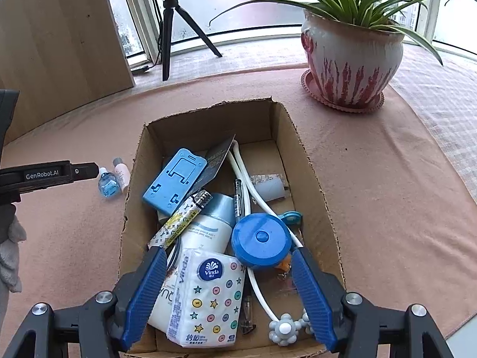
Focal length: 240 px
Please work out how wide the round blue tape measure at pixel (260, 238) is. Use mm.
Looks like 49 millimetres.
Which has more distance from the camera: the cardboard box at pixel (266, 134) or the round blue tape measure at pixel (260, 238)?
Looks like the cardboard box.
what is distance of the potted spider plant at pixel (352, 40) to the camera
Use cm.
That's 22.3 centimetres.
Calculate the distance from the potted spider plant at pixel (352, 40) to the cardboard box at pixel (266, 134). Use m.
Looks like 0.172 metres.
